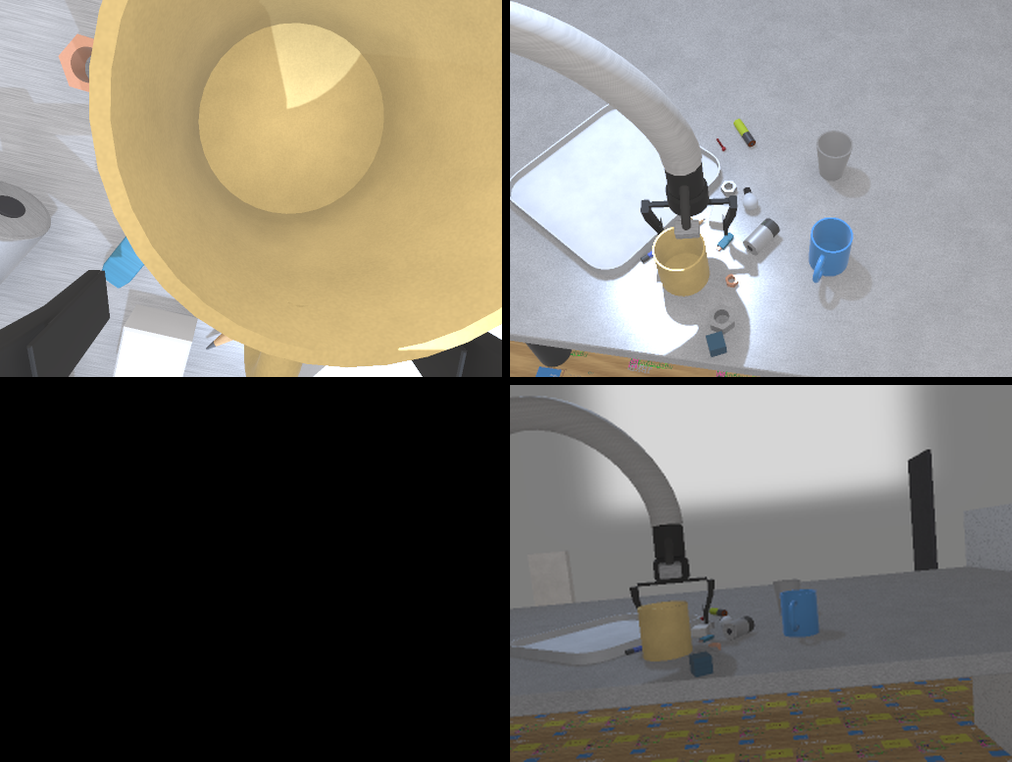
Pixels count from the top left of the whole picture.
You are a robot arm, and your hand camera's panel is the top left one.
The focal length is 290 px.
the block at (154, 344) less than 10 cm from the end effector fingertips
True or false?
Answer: true
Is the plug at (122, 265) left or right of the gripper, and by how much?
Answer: left by 5.7 cm
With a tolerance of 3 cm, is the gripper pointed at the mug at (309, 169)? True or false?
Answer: false
